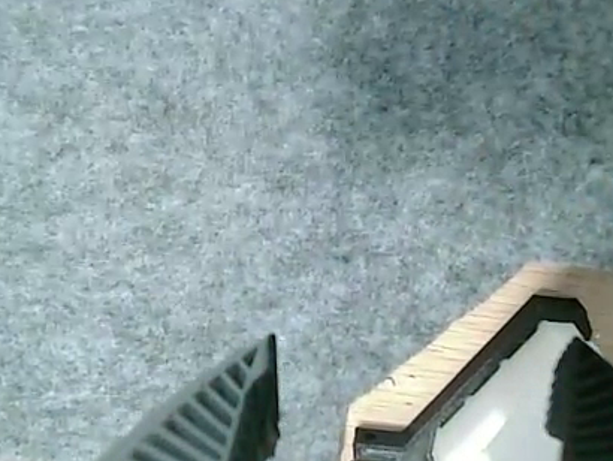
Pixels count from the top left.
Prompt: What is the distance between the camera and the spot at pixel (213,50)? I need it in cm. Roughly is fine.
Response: The spot at pixel (213,50) sits about 16 cm away.

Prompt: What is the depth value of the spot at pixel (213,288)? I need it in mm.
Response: Approximately 188 mm.

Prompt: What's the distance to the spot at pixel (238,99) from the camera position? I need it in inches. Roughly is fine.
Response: 7 in or so.

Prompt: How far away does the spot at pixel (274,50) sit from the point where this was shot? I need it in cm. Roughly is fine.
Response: Maybe 16 cm.

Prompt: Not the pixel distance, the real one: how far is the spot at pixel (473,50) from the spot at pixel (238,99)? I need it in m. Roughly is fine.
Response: About 0.06 m.

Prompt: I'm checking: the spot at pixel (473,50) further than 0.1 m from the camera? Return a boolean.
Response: True

